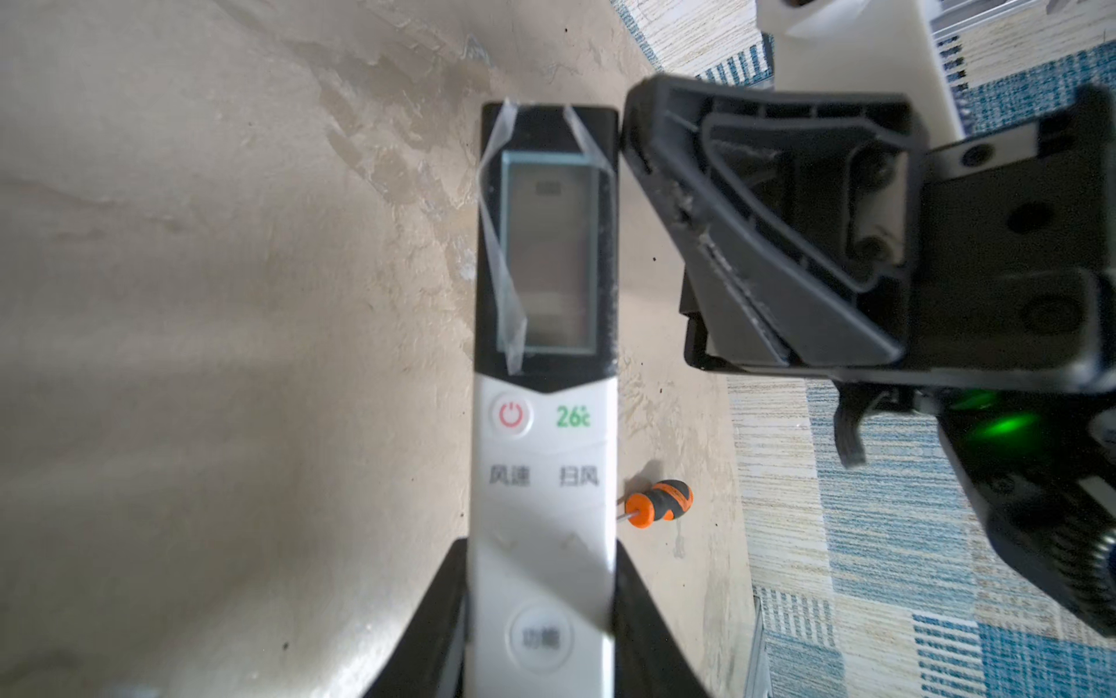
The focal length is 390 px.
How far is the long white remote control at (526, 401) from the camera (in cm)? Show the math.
True size ≈ 2.6 cm
Edges: (474, 400), (617, 404)
Size in the image = sqrt((617 - 474)^2 + (404 - 400)^2) = 143 px
Distance = focal length * true size / size in the image = 390 * 2.6 / 143 = 7.1 cm
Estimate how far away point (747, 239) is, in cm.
8.5
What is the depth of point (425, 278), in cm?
14.4
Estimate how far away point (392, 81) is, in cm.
14.2
